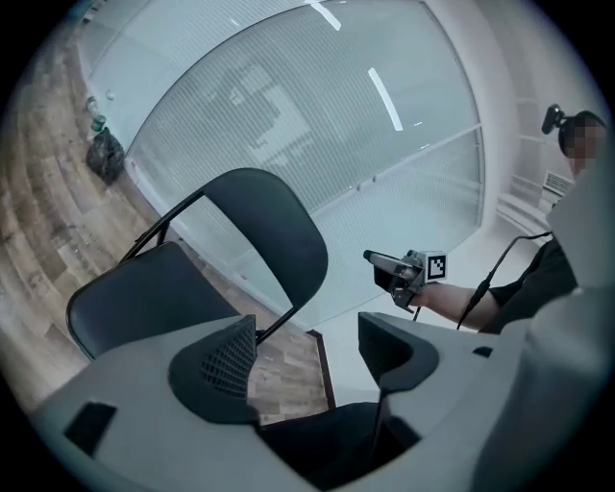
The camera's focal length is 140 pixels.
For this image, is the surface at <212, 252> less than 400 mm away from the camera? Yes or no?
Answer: No
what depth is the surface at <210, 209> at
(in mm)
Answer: 765 mm
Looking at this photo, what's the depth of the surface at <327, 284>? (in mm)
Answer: 1154 mm
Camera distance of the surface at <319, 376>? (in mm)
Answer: 1284 mm
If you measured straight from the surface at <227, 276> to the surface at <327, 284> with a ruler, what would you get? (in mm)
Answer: 789 mm
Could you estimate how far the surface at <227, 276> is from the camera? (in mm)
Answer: 1013 mm
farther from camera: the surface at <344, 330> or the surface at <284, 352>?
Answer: The surface at <344, 330>
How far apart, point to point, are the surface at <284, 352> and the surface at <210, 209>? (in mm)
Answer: 1345 mm
